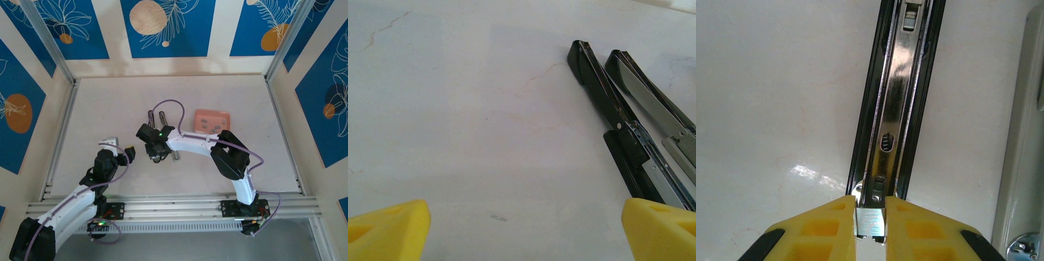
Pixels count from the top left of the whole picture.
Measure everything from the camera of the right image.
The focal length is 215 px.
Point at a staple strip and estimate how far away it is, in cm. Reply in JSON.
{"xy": [870, 219], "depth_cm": 9.5}
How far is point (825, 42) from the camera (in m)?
0.12
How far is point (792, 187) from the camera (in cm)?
14.2
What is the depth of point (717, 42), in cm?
13.1
